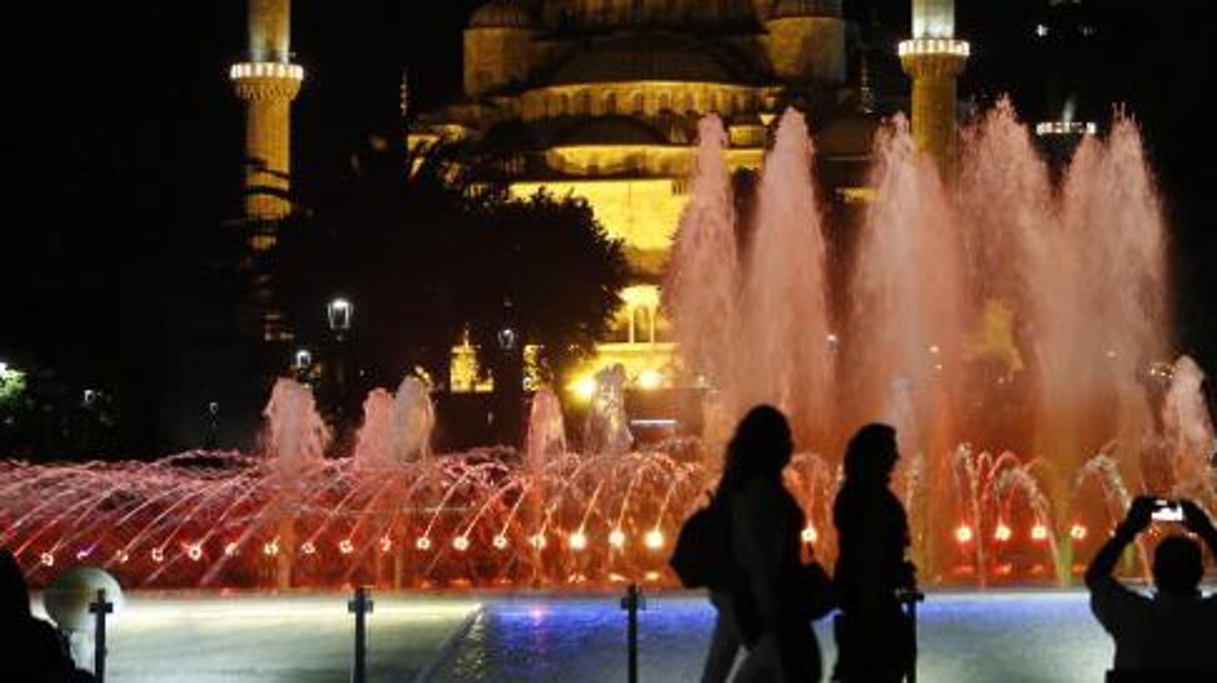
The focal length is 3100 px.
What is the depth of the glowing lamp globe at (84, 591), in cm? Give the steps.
Edge pixels: (48, 618), (114, 576)
Physical size ≈ 28.8 cm
Size in the image = √((114 − 48)² + (618 − 576)²) = 78 px
Depth = focal length × physical size / size in the image = 3100 × 28.8 / 78 = 1144.6 cm
